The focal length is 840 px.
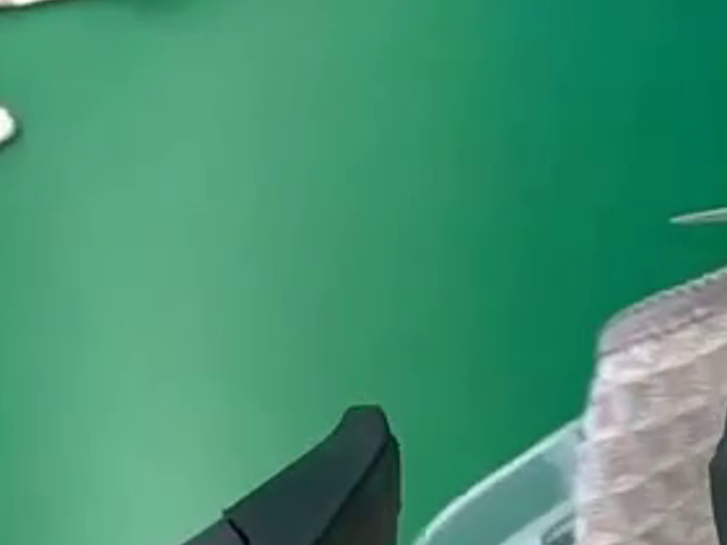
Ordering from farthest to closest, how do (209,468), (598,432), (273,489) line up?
1. (209,468)
2. (598,432)
3. (273,489)

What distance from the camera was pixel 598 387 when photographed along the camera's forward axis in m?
0.127

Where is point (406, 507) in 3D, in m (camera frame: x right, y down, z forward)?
(0.015, 0.078, 0.278)

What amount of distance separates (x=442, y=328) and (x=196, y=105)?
5.01 inches

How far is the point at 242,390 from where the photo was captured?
293 millimetres

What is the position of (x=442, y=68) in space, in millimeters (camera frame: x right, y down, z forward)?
(33, -81, 338)

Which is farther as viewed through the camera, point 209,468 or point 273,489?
point 209,468

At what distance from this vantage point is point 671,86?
334mm

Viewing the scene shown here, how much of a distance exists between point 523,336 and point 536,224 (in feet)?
0.146

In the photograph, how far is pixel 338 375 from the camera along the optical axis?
0.967 feet

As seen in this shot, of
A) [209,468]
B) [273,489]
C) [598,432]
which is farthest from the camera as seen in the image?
[209,468]

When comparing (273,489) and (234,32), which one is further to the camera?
(234,32)

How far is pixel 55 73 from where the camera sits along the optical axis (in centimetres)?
33.6

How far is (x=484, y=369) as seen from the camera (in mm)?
294

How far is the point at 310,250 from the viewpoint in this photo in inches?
12.25

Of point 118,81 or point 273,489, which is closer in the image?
point 273,489

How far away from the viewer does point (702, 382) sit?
0.120 metres

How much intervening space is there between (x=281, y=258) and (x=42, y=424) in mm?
96

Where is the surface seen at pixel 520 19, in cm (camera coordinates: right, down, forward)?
(6.6, -10.5, 34.6)

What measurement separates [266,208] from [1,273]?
93mm

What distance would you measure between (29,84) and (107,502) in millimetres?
160

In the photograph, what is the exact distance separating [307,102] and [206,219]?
0.199 feet

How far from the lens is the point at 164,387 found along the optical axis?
294 millimetres
